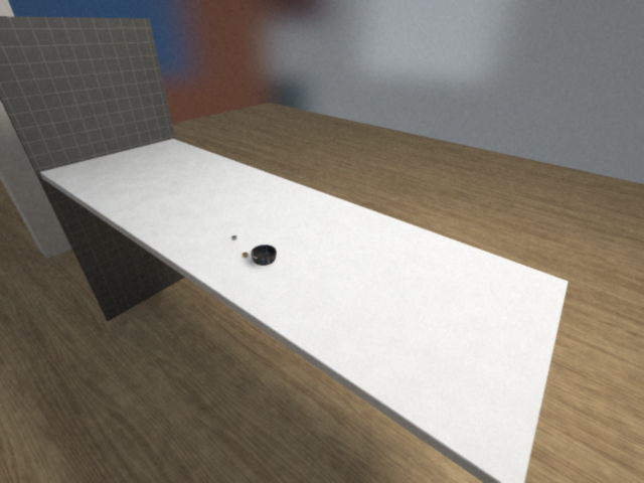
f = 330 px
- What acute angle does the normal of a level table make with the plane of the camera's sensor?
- about 34°
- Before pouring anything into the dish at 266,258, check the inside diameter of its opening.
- about 2.6 in
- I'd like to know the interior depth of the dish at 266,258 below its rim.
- about 0.9 in
